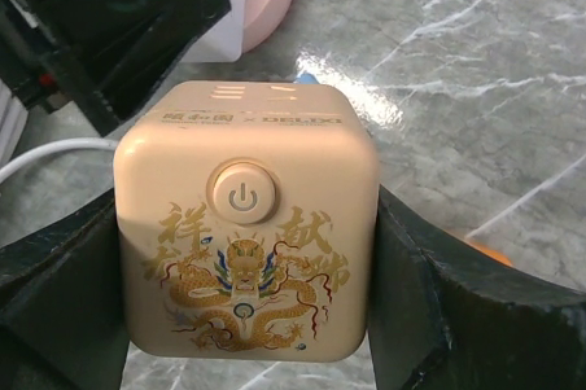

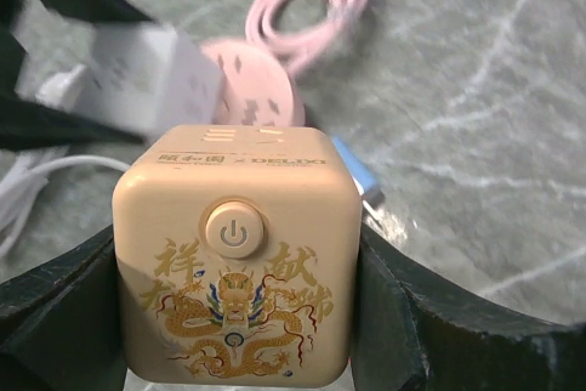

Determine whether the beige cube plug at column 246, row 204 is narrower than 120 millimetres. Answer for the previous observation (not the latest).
Yes
